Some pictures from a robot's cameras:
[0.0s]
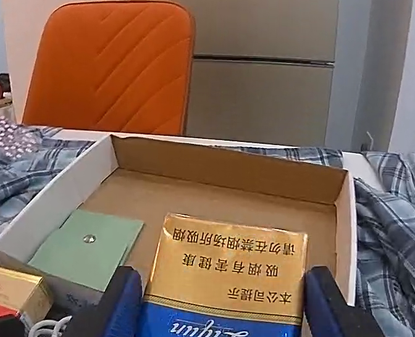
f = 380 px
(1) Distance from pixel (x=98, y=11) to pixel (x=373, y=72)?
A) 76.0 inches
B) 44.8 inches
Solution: B
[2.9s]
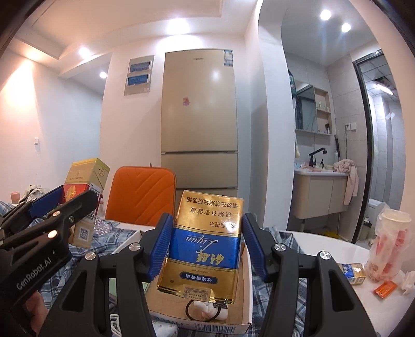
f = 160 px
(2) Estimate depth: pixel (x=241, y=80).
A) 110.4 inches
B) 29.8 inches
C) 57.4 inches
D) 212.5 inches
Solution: C
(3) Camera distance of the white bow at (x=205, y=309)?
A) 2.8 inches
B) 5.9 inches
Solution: B
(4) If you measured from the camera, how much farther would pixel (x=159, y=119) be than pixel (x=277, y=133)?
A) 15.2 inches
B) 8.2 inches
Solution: A
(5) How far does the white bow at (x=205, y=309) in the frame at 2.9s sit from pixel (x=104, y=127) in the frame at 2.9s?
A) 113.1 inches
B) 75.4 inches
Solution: B
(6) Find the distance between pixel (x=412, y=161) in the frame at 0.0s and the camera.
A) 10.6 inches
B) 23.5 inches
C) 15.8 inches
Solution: C
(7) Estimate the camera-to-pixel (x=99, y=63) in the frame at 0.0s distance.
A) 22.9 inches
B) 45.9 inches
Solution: A
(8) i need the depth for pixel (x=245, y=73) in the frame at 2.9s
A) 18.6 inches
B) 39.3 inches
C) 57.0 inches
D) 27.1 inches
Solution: C
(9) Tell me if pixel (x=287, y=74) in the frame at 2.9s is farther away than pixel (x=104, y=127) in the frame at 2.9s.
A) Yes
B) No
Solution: B
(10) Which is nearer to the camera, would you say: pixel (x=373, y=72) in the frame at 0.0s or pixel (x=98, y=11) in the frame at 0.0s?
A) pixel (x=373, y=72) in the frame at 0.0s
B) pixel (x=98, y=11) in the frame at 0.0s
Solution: B
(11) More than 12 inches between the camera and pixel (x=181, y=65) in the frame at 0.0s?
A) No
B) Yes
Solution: B
